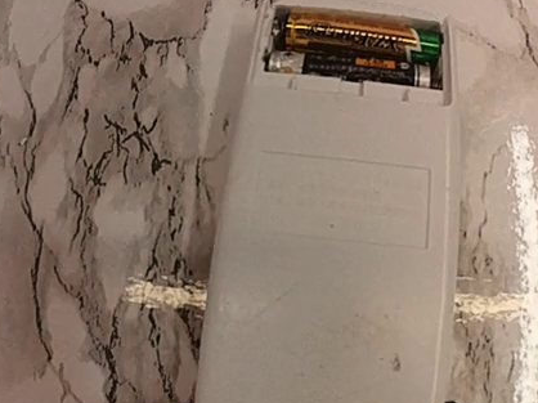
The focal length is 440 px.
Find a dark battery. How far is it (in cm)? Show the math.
Location: (328, 65)
Opposite edges: (268, 60), (433, 75)
Size in pixels = √((433 − 268)² + (75 − 60)²) = 166 px
Real size ≈ 4.2 cm
Distance = focal length × real size / size in pixels = 440 × 4.2 / 166 = 11.1 cm
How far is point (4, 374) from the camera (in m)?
0.098
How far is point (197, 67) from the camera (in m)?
0.121
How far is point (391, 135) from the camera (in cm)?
9.6
